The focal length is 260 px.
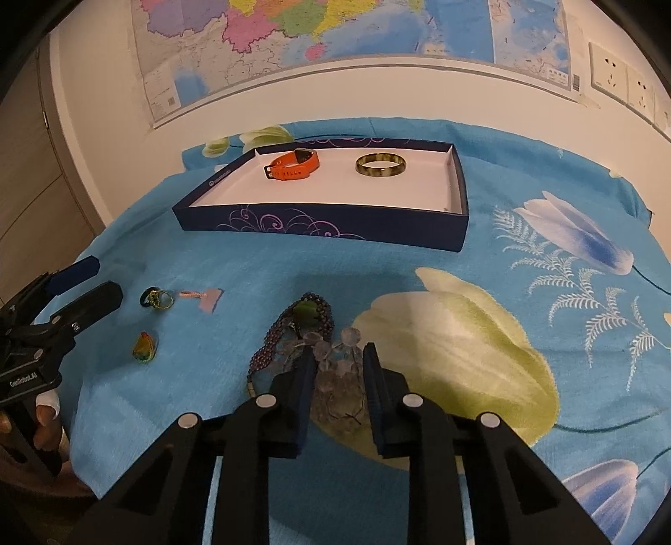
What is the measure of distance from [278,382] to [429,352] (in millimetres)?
79

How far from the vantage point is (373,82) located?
302mm

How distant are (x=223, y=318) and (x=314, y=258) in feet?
0.258

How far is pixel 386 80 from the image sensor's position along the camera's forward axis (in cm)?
29.4

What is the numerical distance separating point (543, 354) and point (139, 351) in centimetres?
26.0

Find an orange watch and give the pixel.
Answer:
(294, 164)

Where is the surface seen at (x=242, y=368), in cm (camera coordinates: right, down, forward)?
(-5.4, 4.5, 13.5)

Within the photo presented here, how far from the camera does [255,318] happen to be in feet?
0.519

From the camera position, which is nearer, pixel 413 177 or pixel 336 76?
pixel 413 177

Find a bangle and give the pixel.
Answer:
(381, 164)

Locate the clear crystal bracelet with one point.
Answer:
(340, 373)

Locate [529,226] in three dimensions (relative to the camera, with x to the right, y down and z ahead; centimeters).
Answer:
(17.8, -5.9, 18.3)

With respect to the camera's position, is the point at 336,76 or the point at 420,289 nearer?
the point at 420,289

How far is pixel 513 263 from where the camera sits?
15.8cm

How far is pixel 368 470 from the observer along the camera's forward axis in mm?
91

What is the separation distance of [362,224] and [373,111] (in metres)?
0.289

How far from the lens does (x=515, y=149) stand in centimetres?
27.4

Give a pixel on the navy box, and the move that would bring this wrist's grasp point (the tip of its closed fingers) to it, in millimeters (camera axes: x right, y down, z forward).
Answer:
[319, 224], offset (-15, -88, 68)

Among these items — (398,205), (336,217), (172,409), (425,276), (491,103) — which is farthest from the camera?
(491,103)

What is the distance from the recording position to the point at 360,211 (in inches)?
6.93

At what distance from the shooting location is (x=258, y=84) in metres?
0.346

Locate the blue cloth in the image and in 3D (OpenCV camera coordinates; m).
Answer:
[420, 268], at (0.056, -0.014, 0.167)
